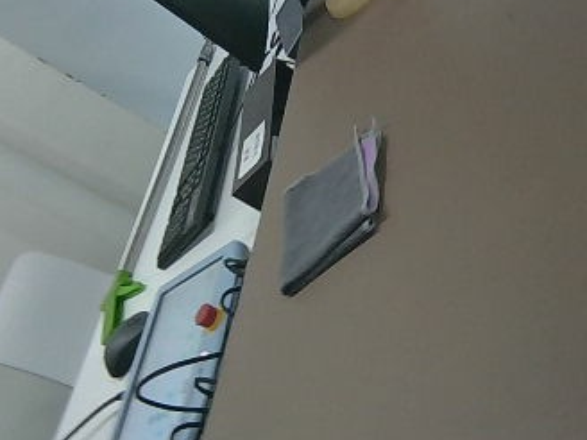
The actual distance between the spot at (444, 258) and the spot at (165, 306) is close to 54.9 centimeters.
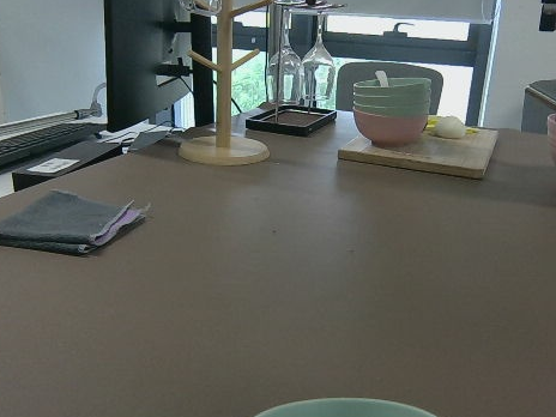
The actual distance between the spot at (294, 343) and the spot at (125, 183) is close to 42.3 centimeters.
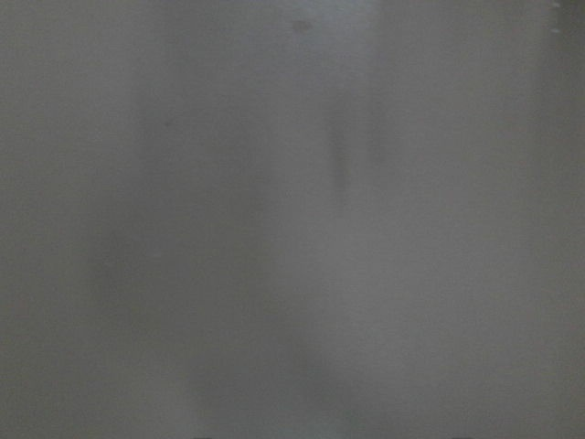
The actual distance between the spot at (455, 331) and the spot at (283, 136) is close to 18.4 centimeters.
